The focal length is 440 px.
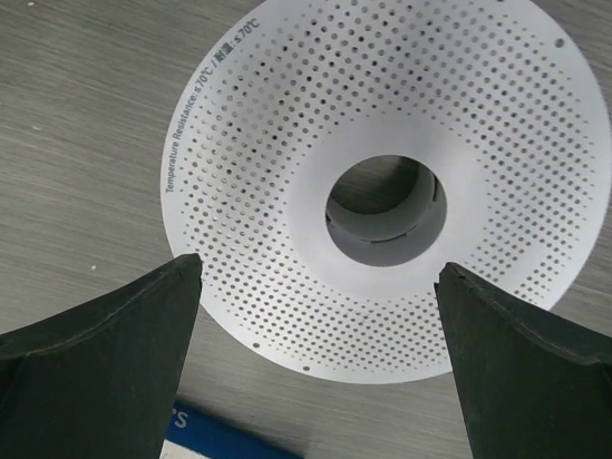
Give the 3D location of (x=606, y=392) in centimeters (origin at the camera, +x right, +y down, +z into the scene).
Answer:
(4.2, 2.3, 5.9)

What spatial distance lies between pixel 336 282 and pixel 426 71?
102 mm

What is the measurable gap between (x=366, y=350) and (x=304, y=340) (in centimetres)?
3.2

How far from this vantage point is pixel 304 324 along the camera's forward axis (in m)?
0.22

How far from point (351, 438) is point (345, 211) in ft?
0.67

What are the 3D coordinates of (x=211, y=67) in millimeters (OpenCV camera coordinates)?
(-37, -63, 170)

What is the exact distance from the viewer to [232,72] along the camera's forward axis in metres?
0.17

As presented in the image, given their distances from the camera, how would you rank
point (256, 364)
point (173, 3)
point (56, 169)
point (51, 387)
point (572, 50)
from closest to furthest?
point (51, 387), point (572, 50), point (173, 3), point (56, 169), point (256, 364)

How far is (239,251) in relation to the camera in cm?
20.3

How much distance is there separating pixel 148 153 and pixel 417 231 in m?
0.16

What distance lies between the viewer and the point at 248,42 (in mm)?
165

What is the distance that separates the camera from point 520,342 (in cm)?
8.6

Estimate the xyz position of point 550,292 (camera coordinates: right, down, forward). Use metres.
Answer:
(0.119, 0.031, 0.208)

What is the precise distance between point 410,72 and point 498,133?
4.6cm

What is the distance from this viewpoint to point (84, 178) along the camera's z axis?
26.2 centimetres

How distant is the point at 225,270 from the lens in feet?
0.68

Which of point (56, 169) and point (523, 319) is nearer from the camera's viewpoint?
point (523, 319)

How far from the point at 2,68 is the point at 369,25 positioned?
0.20 metres

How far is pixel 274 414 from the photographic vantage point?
342 millimetres

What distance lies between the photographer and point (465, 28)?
0.16 m

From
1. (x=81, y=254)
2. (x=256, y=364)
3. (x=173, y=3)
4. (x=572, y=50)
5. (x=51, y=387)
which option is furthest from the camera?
(x=256, y=364)

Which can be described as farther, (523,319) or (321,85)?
(321,85)
